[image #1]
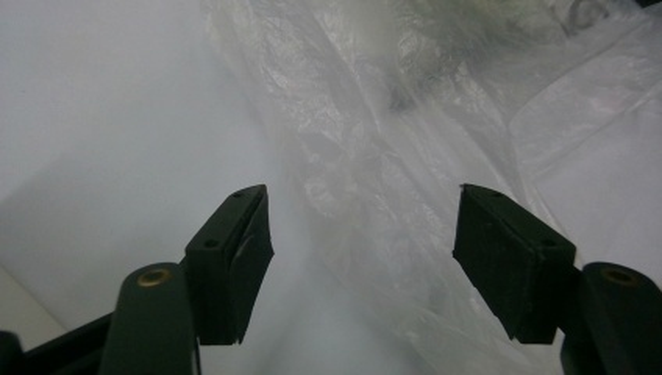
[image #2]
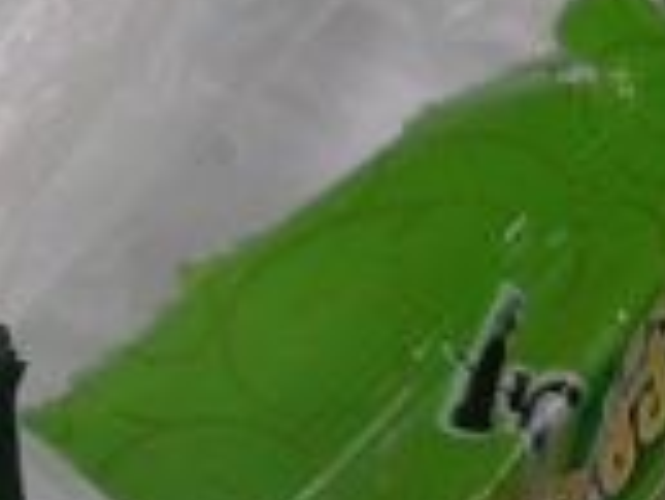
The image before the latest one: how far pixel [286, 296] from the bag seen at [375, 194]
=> about 7 cm
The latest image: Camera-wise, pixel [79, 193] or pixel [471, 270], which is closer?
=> pixel [471, 270]
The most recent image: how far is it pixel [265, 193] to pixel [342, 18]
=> about 4 cm
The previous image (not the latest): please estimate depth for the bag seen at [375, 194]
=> about 19 cm
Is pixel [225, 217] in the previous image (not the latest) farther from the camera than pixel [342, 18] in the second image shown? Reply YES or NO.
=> NO
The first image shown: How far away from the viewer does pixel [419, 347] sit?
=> about 17 cm
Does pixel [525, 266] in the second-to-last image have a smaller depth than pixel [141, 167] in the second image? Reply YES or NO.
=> YES
